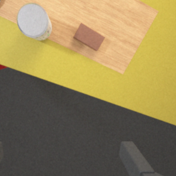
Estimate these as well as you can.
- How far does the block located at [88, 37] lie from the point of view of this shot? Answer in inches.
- The camera is 16.5 in from the block located at [88, 37].
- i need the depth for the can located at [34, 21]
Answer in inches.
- Maybe 12.1 in.
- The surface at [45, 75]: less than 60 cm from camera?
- yes
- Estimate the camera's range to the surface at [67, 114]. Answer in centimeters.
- The depth is 127.9 cm.
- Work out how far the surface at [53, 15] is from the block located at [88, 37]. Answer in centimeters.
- roughly 12.7 cm
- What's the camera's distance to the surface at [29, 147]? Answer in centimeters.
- Roughly 130.3 cm.
